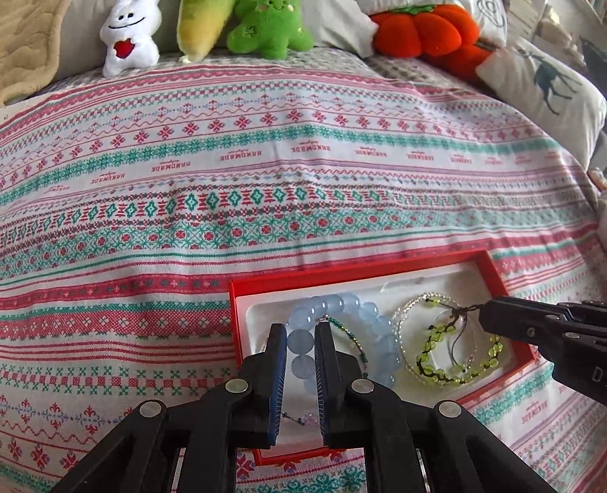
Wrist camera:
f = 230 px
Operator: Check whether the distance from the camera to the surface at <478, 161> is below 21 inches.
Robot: Yes.
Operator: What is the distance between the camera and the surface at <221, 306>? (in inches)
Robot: Around 7.3 inches.
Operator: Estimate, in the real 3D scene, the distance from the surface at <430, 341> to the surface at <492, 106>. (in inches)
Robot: Around 16.5 inches.
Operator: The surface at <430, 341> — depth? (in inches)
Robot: Around 6.0 inches.
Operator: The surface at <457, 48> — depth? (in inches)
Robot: Around 19.4 inches.
